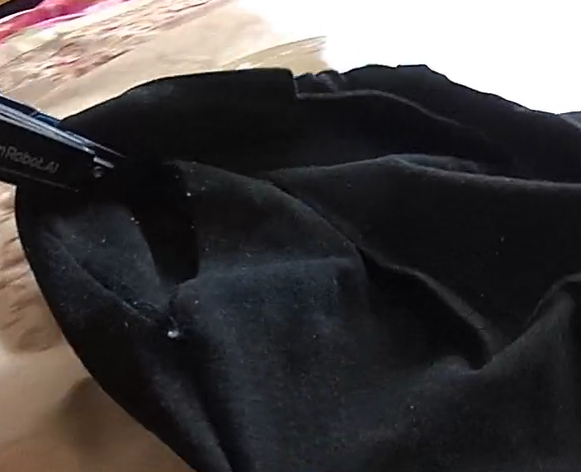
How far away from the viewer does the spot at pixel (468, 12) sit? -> 53.9 cm
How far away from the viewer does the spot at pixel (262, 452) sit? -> 14.7 cm
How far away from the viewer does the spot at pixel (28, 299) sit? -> 27.3 cm
